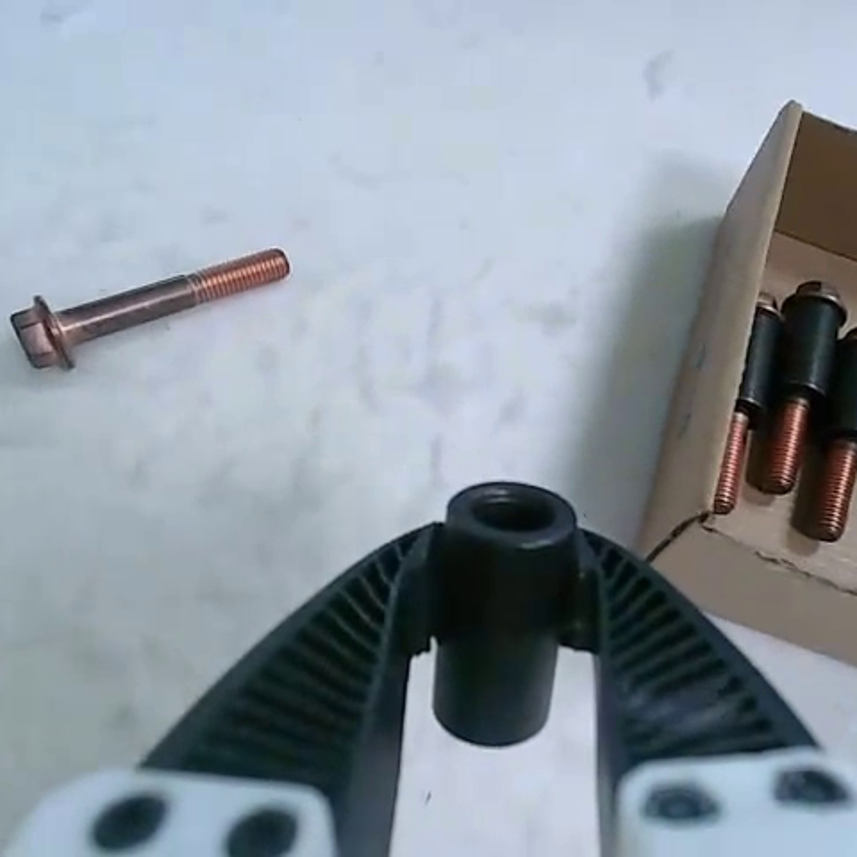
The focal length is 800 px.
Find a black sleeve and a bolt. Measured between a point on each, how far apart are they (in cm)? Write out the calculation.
Black sleeve: at (495, 613), depth ~ 12.2 cm
Bolt: at (145, 304), depth ~ 22.5 cm
Difference across the image ~ 12.1 cm
Depth difference = 22.5 - 12.2 = 10.3 cm
Total distance = sqrt(difference across the image**2 + depth difference**2) = sqrt(12.1**2 + 10.3**2) = 15.9 cm
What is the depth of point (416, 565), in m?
0.12
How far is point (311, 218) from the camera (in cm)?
26.4
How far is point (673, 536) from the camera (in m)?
0.19
